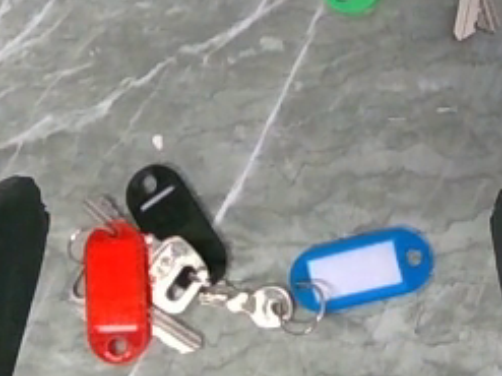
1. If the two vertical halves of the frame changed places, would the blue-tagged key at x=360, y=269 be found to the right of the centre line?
no
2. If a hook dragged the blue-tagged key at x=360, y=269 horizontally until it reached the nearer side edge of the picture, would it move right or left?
right
